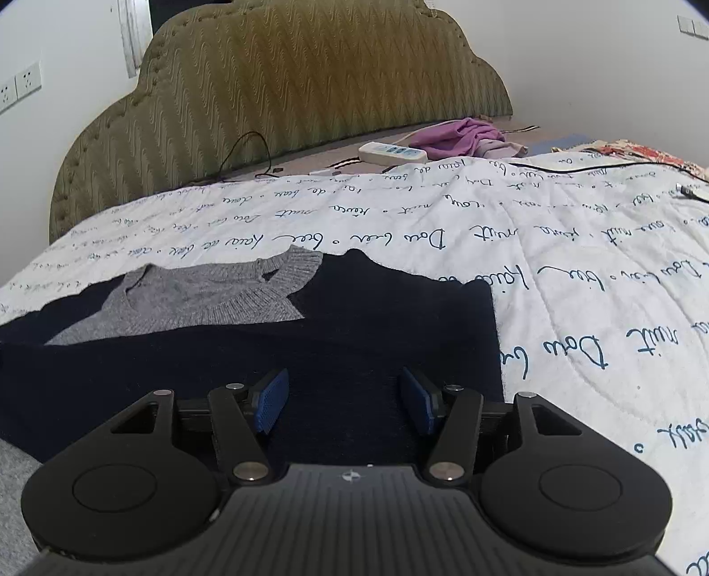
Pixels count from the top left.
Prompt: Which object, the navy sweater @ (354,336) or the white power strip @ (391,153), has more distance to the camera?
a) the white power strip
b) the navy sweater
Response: a)

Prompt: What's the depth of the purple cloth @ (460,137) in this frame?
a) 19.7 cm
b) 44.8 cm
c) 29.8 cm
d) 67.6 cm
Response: d)

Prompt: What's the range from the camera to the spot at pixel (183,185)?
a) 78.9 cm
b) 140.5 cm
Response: a)

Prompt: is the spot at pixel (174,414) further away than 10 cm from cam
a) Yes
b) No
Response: b)

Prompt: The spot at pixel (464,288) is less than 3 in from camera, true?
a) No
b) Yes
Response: a)

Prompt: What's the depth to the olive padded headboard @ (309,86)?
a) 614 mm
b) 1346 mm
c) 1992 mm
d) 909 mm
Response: d)

